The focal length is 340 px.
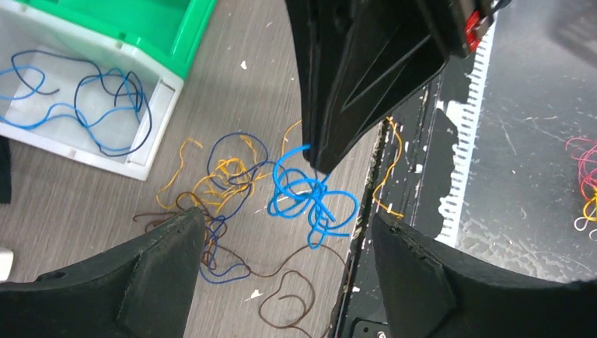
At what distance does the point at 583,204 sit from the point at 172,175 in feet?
1.88

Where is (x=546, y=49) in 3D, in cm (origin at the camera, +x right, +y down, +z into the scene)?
(37.2, -17.9, 50.9)

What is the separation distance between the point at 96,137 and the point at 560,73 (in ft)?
2.12

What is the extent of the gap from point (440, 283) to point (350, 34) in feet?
0.28

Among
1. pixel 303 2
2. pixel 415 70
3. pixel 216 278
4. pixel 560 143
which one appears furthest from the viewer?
pixel 560 143

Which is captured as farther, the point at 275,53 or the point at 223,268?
the point at 275,53

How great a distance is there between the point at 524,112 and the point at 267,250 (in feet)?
1.36

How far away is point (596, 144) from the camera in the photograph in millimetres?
507

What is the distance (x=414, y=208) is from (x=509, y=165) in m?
0.16

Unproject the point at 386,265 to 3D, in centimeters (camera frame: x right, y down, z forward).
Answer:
(3.3, 3.6, 12.4)

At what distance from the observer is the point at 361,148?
439mm

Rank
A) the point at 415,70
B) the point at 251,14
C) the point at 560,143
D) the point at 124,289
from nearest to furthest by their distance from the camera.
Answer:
the point at 124,289 → the point at 415,70 → the point at 251,14 → the point at 560,143

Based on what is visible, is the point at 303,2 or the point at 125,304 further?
the point at 303,2

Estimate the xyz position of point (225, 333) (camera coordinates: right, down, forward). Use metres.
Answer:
(-0.086, 0.192, 0.384)

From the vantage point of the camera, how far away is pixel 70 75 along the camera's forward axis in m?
0.38

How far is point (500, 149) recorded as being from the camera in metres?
0.48

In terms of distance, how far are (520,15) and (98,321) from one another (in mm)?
632

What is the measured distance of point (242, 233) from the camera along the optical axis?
0.40 m

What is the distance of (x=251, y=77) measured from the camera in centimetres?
42.0

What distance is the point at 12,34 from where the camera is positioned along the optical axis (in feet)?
1.08

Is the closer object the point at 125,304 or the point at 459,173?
the point at 125,304

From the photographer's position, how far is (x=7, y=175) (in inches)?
13.78

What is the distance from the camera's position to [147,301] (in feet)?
0.29
